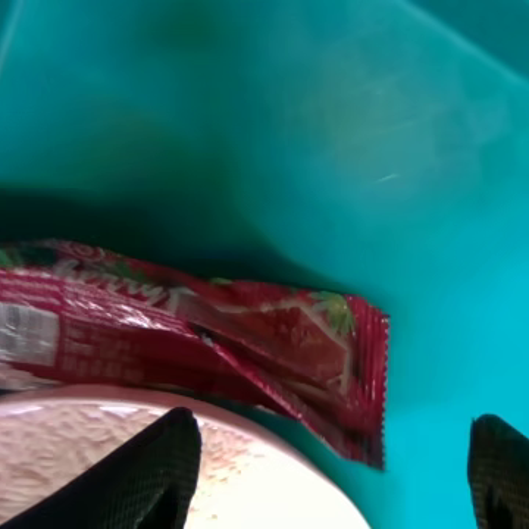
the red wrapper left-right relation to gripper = Left.
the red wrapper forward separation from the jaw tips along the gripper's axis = 3.4 cm.
